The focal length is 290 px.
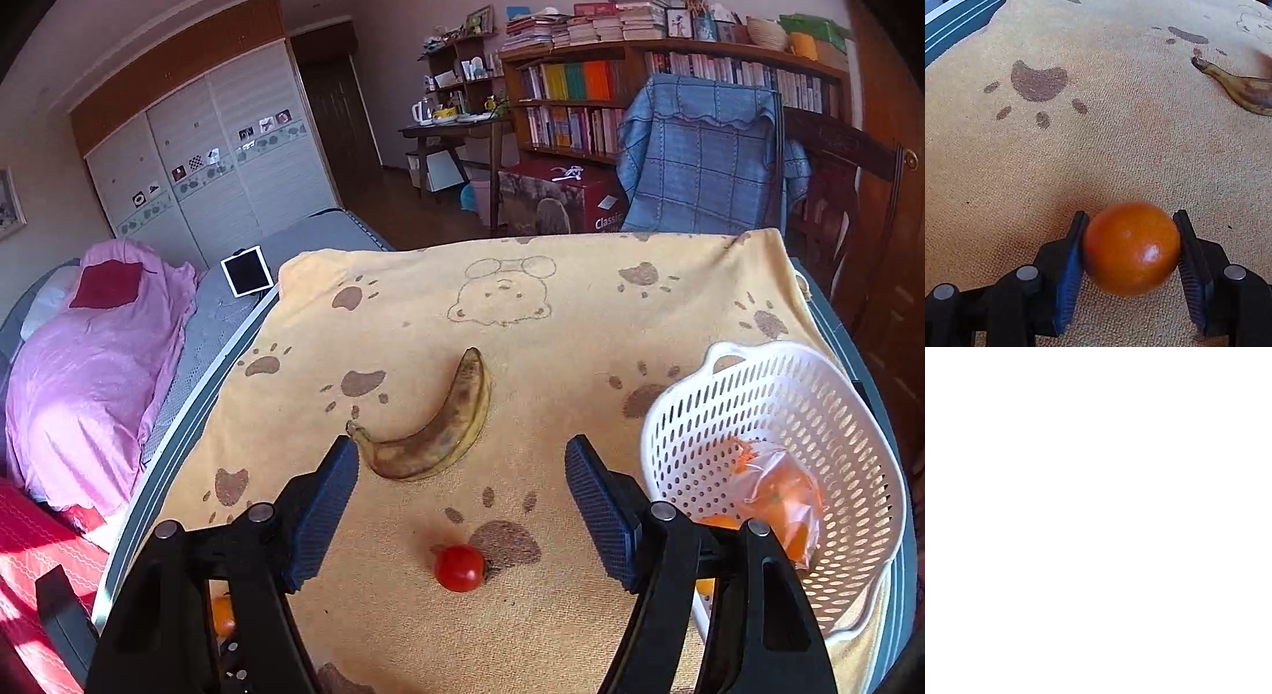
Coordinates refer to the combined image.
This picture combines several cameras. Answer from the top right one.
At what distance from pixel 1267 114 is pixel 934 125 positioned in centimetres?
23.6

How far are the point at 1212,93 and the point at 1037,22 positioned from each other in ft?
0.52

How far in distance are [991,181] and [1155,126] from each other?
10.3 cm

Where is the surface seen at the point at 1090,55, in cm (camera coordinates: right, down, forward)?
(-0.8, -9.0, 20.6)

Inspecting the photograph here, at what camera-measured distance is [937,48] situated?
0.21 meters

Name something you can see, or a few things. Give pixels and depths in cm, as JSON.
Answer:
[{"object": "browned banana", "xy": [1262, 87], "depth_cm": 18.6}, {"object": "orange", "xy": [1132, 249], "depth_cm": 9.3}, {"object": "yellow towel", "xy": [1087, 127], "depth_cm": 16.9}]

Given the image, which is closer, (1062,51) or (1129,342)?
(1129,342)

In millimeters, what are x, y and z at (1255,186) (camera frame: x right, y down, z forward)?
(96, 10, 159)

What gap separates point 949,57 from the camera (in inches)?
6.81

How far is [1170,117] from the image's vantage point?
181 millimetres

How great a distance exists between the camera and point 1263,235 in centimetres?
14.0

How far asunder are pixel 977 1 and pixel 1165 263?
0.34 meters

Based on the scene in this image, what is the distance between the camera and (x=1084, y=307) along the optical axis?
0.368 feet

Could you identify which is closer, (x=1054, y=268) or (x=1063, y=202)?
(x=1054, y=268)

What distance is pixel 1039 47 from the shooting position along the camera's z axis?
0.20 metres

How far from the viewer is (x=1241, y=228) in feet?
0.47

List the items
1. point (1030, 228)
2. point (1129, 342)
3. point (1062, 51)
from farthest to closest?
point (1062, 51) → point (1030, 228) → point (1129, 342)

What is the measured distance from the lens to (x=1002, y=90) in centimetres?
17.5
